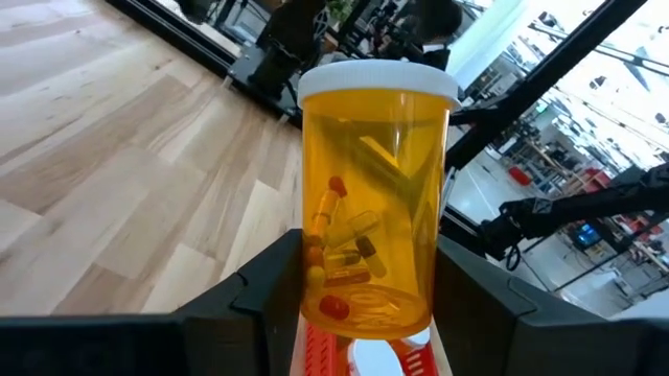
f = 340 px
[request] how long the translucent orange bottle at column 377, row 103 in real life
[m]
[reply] 0.069 meters.
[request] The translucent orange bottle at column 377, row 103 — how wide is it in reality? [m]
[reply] 0.037 meters.
